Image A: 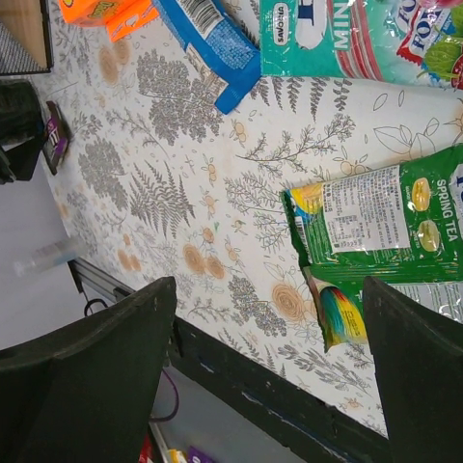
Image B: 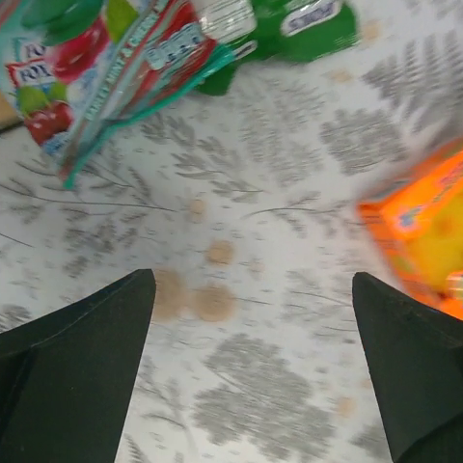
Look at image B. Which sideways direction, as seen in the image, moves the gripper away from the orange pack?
Left
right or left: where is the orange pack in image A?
Left
